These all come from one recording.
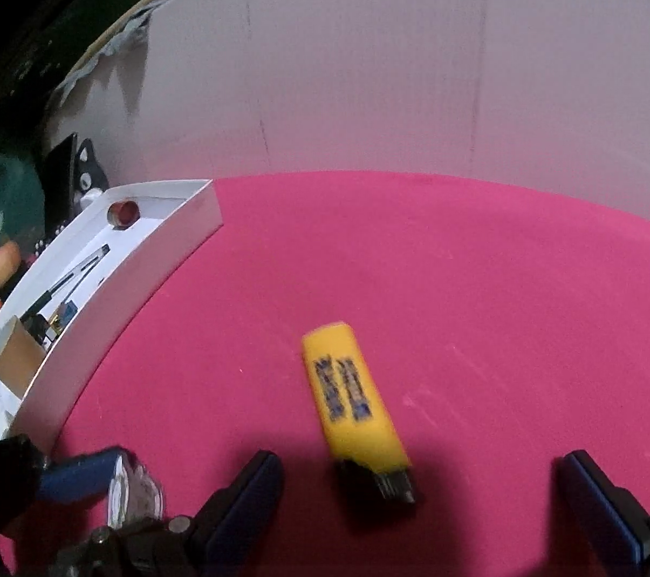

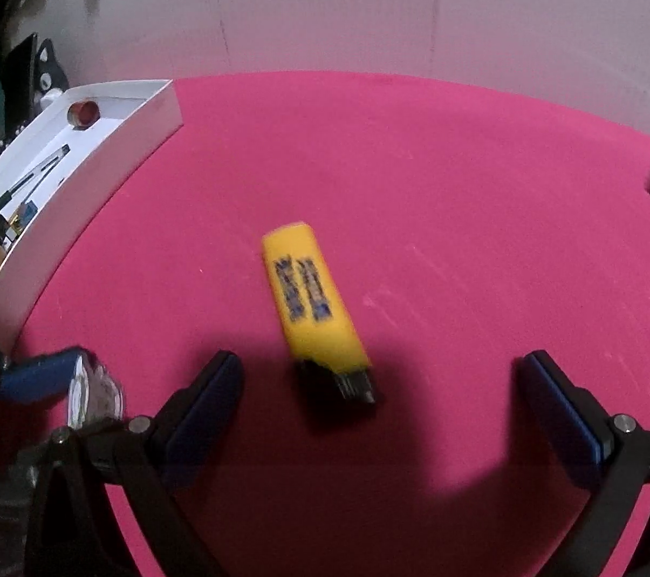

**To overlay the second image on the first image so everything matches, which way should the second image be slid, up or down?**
Down.

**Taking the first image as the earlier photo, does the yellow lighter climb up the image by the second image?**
Yes.

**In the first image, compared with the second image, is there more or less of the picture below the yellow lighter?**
Less.

